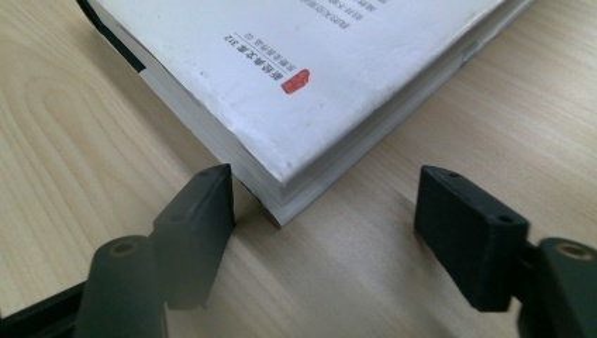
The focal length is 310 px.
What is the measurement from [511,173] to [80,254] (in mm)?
160

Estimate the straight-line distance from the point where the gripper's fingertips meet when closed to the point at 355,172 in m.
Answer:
0.02

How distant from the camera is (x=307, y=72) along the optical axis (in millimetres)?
89

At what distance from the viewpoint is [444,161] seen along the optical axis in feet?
0.40

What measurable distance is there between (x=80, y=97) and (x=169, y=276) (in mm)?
113

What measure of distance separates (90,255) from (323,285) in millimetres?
78

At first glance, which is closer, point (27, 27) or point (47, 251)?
point (47, 251)

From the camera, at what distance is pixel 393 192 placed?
115 mm

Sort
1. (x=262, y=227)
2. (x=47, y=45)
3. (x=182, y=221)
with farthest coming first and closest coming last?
(x=47, y=45)
(x=262, y=227)
(x=182, y=221)

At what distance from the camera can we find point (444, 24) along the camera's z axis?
10.1cm

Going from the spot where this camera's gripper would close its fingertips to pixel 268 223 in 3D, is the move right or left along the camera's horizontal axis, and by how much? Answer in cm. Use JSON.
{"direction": "left", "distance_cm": 1.9}

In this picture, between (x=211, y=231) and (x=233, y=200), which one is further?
(x=233, y=200)

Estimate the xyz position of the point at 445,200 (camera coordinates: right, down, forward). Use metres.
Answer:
(0.038, 0.008, 0.079)

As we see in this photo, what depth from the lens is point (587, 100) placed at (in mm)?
137

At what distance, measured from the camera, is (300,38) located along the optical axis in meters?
0.10

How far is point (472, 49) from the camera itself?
148 mm

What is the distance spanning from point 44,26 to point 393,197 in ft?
0.64

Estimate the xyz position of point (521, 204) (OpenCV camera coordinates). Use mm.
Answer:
(83, 13, 113)

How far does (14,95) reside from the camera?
13.7 centimetres

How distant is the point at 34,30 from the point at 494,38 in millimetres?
239

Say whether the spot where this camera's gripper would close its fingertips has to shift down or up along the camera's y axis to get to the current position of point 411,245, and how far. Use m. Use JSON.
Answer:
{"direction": "down", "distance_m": 0.020}

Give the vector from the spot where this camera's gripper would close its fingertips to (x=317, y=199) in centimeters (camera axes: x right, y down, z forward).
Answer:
(-0.2, 0.5, 0.1)

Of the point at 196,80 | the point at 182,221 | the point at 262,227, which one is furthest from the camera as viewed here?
the point at 262,227

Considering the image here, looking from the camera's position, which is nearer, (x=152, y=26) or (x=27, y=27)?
(x=152, y=26)

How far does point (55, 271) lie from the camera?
99 millimetres

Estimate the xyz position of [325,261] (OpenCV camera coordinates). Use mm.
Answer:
(9, 31, 103)

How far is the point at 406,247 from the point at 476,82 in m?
0.09
